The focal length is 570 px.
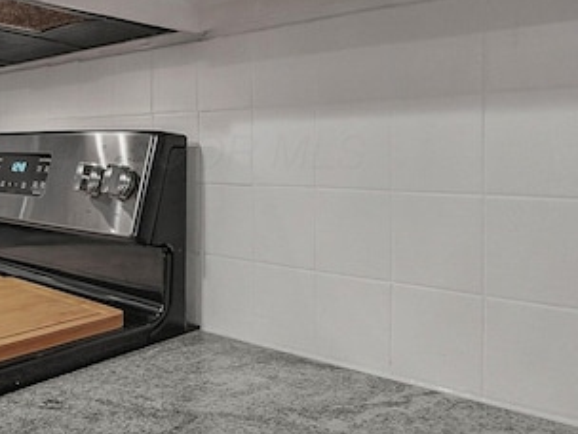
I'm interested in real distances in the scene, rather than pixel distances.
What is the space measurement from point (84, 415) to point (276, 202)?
0.39 m

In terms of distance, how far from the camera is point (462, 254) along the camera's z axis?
711mm

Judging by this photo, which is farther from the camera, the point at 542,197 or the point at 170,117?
the point at 170,117

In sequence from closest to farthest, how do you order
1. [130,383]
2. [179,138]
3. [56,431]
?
[56,431] → [130,383] → [179,138]

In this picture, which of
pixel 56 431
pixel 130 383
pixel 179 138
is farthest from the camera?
pixel 179 138

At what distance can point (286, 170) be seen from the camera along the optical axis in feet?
2.81

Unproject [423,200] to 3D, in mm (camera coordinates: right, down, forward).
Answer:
(164, -23, 732)

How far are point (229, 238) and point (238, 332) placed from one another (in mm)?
148

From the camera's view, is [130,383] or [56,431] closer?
[56,431]

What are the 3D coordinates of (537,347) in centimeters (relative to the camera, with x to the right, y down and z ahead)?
(27, 14, 68)

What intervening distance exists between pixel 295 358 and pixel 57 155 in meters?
0.56

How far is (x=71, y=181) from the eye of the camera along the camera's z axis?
3.22 feet

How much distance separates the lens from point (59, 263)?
1.14m

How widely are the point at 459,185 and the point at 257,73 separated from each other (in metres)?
0.35

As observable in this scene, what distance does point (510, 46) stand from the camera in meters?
0.66

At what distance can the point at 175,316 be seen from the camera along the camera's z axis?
3.12 ft

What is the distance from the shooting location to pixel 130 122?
105cm

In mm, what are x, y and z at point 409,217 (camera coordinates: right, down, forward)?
(149, -2, 744)

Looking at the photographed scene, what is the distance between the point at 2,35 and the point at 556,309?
0.96m

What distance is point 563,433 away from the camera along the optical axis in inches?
25.7

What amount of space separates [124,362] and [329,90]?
0.48 m

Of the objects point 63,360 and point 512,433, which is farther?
point 63,360

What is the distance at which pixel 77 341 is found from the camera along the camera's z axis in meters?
0.82
